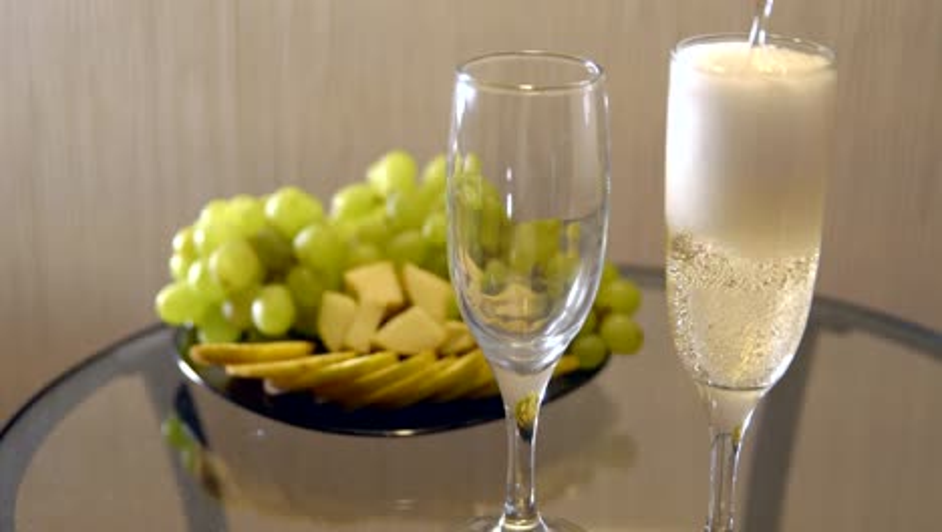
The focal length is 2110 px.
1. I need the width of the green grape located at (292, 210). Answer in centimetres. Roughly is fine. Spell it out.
two centimetres
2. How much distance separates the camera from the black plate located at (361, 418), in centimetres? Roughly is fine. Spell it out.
eighty-six centimetres
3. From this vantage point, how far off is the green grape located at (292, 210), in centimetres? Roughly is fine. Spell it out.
ninety-four centimetres
